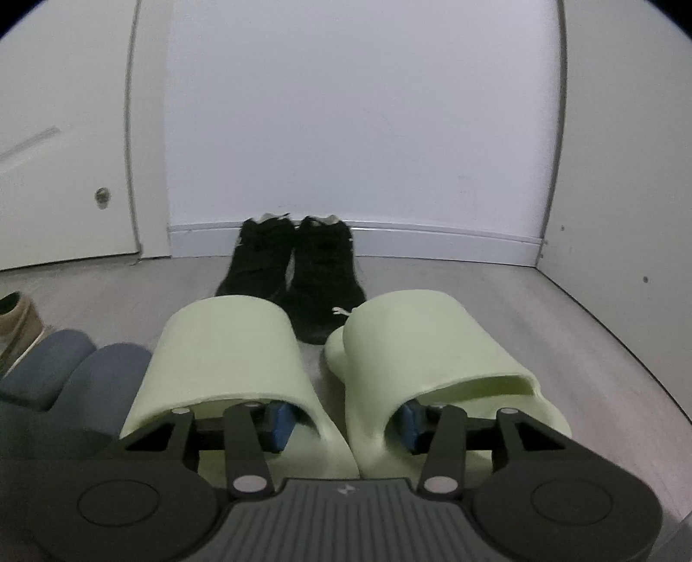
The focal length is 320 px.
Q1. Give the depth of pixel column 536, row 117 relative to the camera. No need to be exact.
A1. 48 cm from the camera.

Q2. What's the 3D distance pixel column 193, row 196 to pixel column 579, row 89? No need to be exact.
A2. About 79 cm, straight-line.

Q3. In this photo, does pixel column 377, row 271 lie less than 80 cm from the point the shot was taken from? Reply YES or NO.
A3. YES

